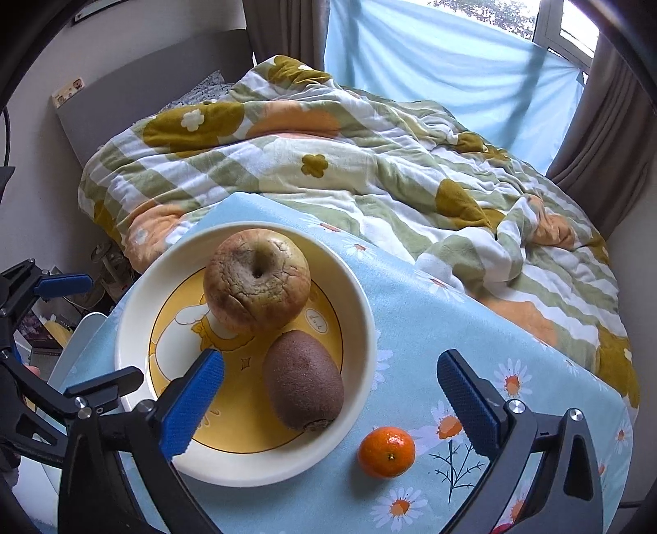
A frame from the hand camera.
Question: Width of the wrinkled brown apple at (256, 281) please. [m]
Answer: approximately 0.068 m

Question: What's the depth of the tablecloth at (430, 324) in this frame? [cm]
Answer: approximately 20.1 cm

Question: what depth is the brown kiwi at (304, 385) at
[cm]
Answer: approximately 13.3 cm

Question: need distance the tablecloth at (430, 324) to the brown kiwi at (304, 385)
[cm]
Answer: approximately 12.4 cm

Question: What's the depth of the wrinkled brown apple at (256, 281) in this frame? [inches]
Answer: approximately 5.8 in

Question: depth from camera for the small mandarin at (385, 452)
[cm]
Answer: approximately 12.4 cm

